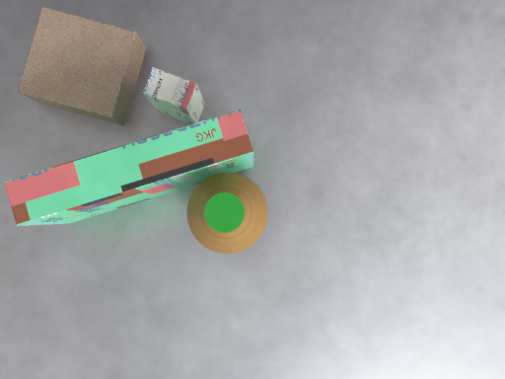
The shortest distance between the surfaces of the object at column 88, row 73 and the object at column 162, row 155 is 4 centimetres.
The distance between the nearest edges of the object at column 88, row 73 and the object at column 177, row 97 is 3 centimetres.
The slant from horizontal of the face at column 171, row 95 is 0 deg.
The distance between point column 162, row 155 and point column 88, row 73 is 14 centimetres.
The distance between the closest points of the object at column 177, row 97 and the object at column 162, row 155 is 2 centimetres.
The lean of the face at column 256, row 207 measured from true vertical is 33 deg.
